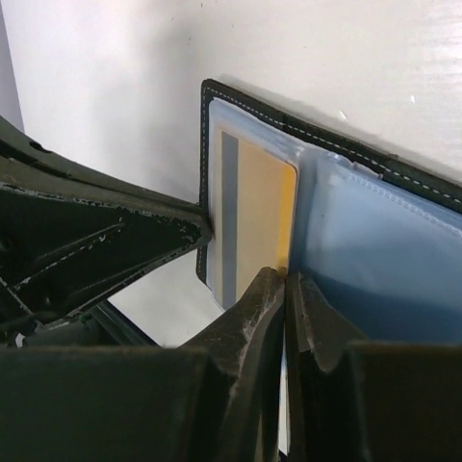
closer to fingertips, the card holder at [441, 269] vs the pocketed gold card: pocketed gold card
